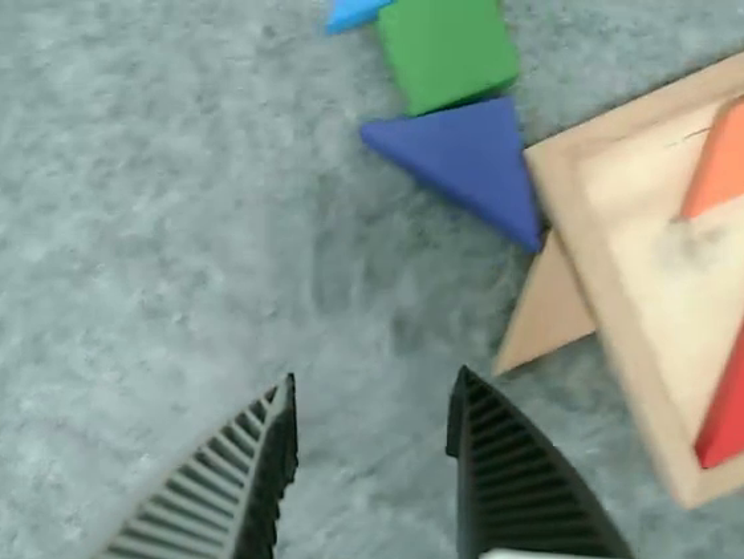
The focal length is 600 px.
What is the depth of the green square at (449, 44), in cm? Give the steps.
Physical size ≈ 3.7 cm
Opposite edges: (392, 63), (504, 26)
Size in the image = √((504 − 392)² + (63 − 26)²) = 118 px
Depth = focal length × physical size / size in the image = 600 × 3.7 / 118 = 18.8 cm
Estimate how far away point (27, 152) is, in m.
0.202
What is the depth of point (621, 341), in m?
0.185
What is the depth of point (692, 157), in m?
0.191
